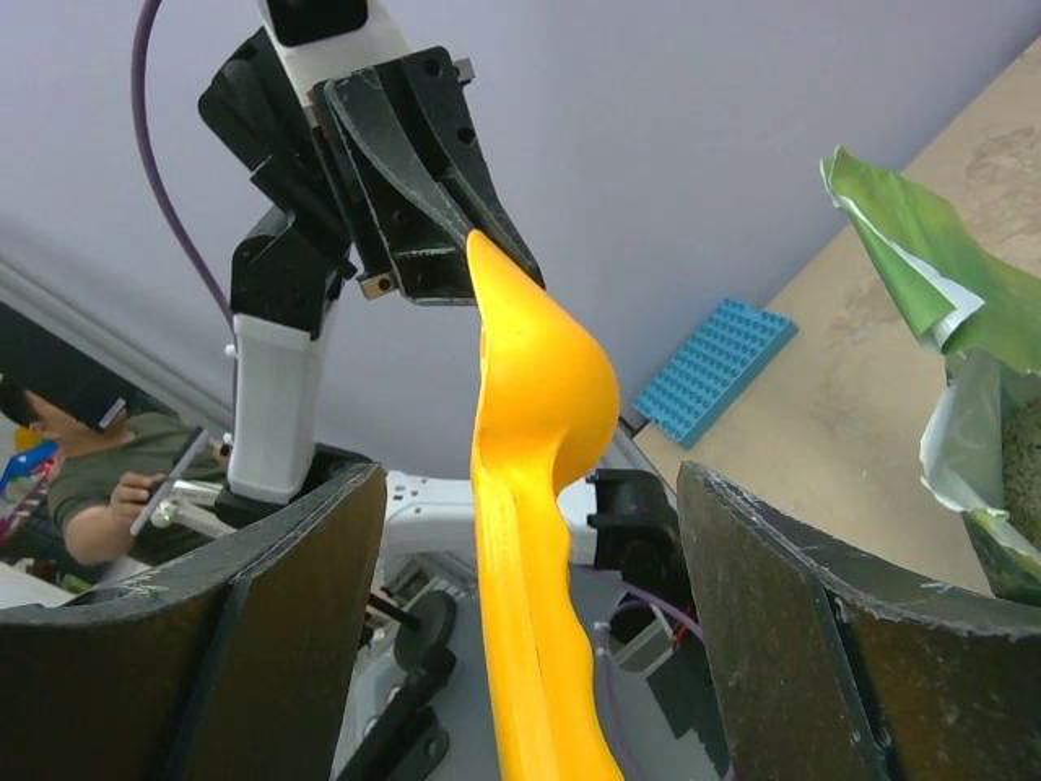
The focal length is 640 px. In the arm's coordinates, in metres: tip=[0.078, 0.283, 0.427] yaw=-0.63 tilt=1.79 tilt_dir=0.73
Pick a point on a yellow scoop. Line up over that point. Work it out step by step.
Yellow scoop: pixel (547, 407)
Going straight down, the gripper lands at: (572, 512)
Gap right in the image ~ 0.003 m
Gap up in the image ~ 0.030 m
Image right, in the arm's axes = (cos(yaw), sin(yaw)) = (cos(-0.63), sin(-0.63)) = (0.808, -0.589)
Image up, in the arm's axes = (-sin(yaw), cos(yaw)) = (0.589, 0.808)
Move = gap right * image right + gap up * image up = 0.003 * (0.808, -0.589) + 0.030 * (0.589, 0.808) = (0.020, 0.022) m
Goal = tip + move = (0.078, 0.283) + (0.020, 0.022) = (0.098, 0.305) m
Length of the move = sqrt(0.020**2 + 0.022**2) = 0.030 m
Lined up before the move (within 0.02 m)? 0.030 >= 0.02, so no
